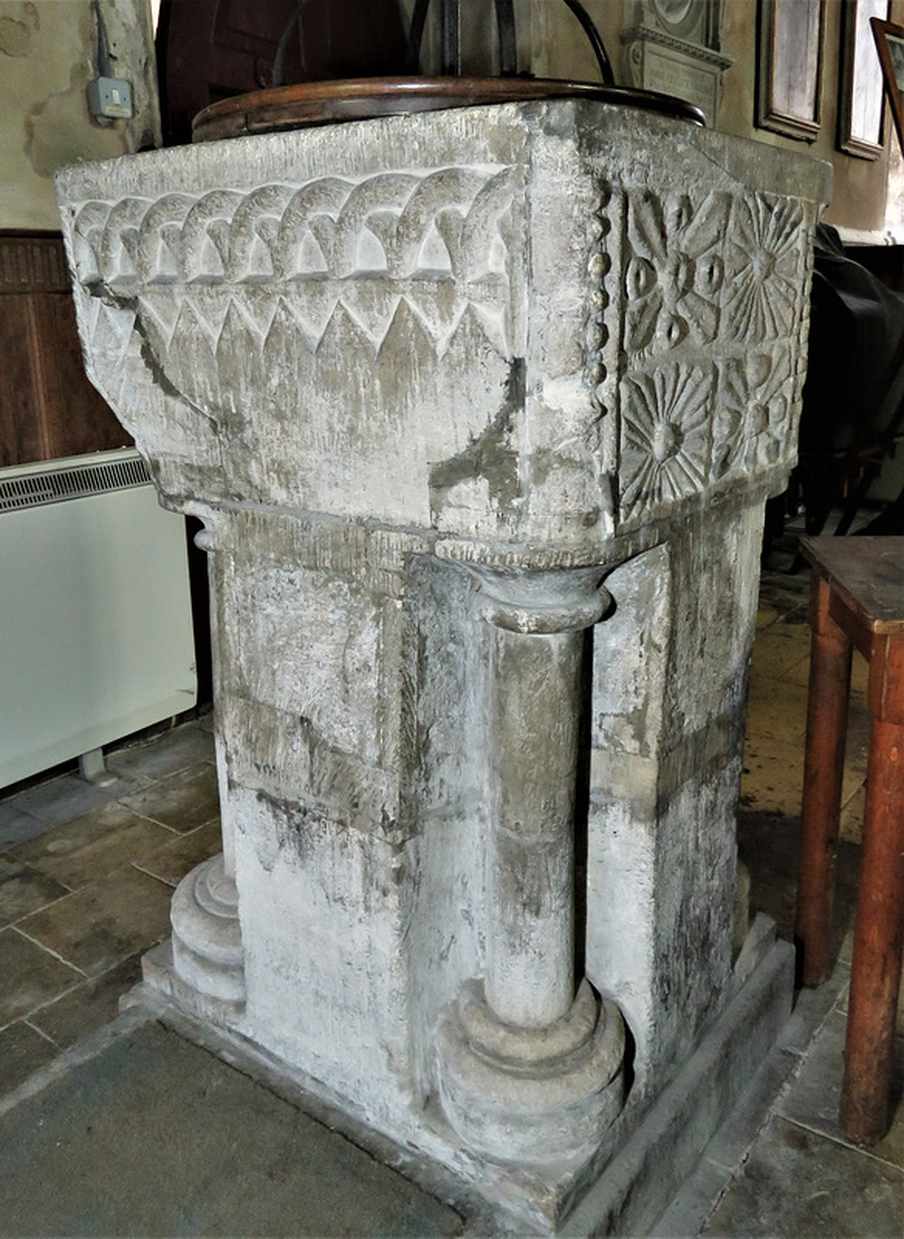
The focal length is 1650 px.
Question: At what distance from the camera does the wooden circular rim appear? Report lengths in m. A rough figure will do. Digits only.
Answer: 1.5

Question: Camera distance of the table leg at [821, 781]? Report lengths in m. A rough figure will do. Digits only.
Answer: 2.1

Question: Estimate the distance that separates the stone column shaft at [531, 824] and the grey stone tile at [93, 846]. Report lengths in m. A rough figure will do. Digits only.
Answer: 1.1

